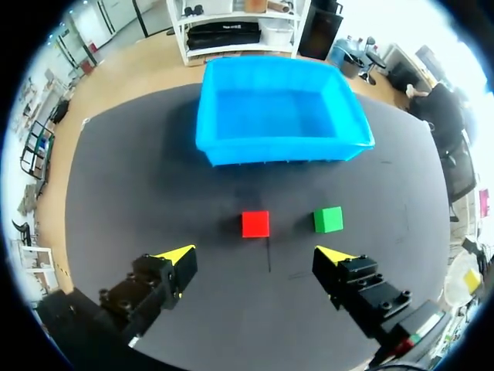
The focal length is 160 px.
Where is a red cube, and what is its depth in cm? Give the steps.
Pixel: (255, 224)
Edges: (241, 224), (269, 224)
Size in the image = 269 - 241 = 28 px
Actual size: about 3.2 cm
Depth = focal length * actual size / size in the image = 160 * 3.2 / 28 = 18.3 cm
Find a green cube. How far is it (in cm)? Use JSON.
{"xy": [328, 220], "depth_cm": 18.5}
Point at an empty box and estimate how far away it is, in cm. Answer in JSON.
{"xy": [282, 112], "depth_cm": 24.8}
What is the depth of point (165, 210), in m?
0.208
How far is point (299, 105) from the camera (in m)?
0.255
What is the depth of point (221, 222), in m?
0.208
